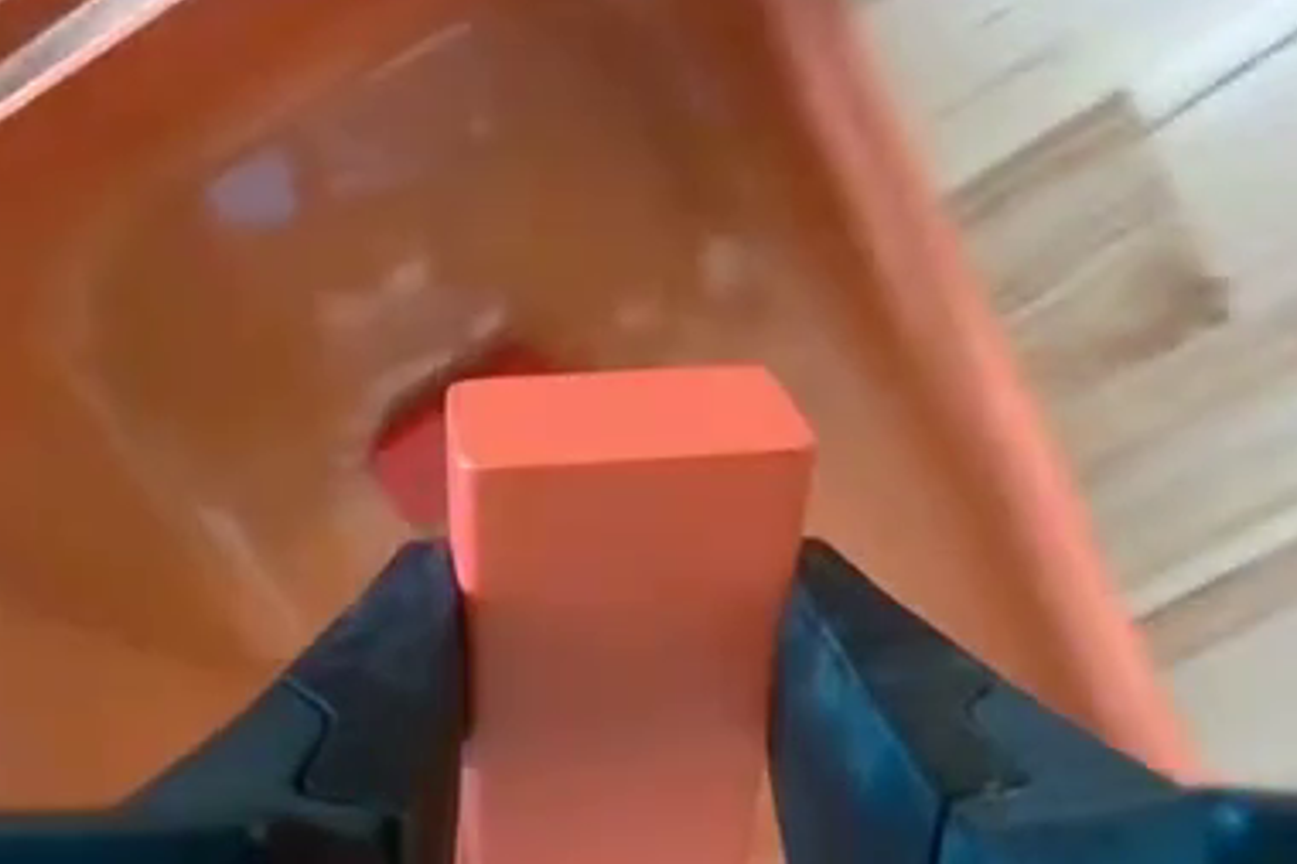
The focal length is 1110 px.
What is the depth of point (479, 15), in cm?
16.8
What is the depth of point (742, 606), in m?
0.09
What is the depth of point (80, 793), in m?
0.16
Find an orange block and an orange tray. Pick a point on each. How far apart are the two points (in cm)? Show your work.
Orange block: pixel (622, 472), depth ≈ 8.4 cm
Orange tray: pixel (465, 121), depth ≈ 17.4 cm
Gap across the image ≈ 5.2 cm
Depth gap = 17.4 - 8.4 = 9.0 cm
Total distance = √(gap across the image² + depth gap²) = √(5.2² + 9.0²) = 10.4 cm
